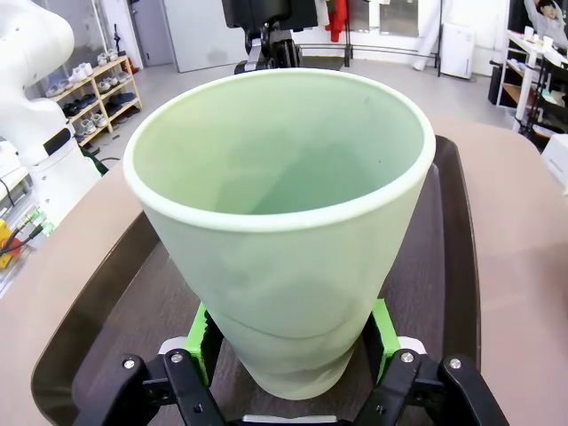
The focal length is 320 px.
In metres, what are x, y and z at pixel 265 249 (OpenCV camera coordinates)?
(-0.004, 0.005, 0.059)

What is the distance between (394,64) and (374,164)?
12.537 feet

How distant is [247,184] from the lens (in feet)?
0.406

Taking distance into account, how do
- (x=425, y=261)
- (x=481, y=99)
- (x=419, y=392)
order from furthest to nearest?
(x=481, y=99) > (x=425, y=261) > (x=419, y=392)

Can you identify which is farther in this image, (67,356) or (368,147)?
(67,356)

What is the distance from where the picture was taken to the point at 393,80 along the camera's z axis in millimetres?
2887

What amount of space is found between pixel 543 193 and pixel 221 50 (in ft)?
13.013

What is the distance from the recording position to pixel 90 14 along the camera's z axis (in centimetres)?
224.8

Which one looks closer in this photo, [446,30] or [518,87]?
[518,87]

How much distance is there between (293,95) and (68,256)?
1.011 ft

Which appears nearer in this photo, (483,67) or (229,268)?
(229,268)

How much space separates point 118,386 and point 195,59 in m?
4.284

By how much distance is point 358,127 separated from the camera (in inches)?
4.07

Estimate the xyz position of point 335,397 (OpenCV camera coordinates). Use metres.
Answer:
(0.028, 0.105, 0.171)

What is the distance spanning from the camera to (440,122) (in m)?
0.401

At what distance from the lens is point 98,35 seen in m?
2.429

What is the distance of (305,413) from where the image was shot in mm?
166

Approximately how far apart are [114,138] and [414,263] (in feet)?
9.520

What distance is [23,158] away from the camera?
0.404 m

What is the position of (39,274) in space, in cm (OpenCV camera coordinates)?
(-27.0, 5.9, 27.3)

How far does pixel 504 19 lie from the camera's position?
2.439 meters

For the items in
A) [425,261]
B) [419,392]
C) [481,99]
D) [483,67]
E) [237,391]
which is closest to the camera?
[419,392]

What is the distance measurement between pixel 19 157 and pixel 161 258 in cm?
40.6
